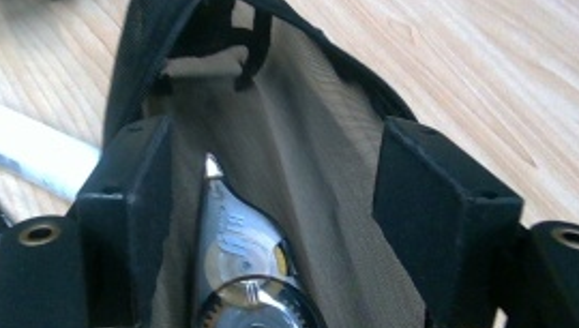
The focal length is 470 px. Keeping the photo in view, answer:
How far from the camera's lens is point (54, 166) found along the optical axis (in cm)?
17.0

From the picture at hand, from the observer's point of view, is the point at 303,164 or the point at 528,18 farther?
the point at 528,18

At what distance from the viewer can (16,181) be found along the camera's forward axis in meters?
0.185

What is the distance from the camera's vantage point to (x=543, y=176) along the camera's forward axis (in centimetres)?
25.0

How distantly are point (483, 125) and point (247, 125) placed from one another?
127 millimetres

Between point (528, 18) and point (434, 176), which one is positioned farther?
point (528, 18)

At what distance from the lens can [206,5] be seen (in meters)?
0.189

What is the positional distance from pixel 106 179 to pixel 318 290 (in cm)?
13.2

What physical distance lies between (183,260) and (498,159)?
0.544 ft

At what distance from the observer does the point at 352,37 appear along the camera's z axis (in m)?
0.272

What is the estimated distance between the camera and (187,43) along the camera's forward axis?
20.0 centimetres

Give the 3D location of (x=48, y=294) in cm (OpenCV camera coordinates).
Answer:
(-3.0, 1.6, 5.5)

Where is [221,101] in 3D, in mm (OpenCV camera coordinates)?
(-33, -30, 221)

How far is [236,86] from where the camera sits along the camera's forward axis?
0.227 metres

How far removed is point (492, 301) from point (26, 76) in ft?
0.710

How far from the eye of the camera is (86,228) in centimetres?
7.1

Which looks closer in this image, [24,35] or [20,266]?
[20,266]
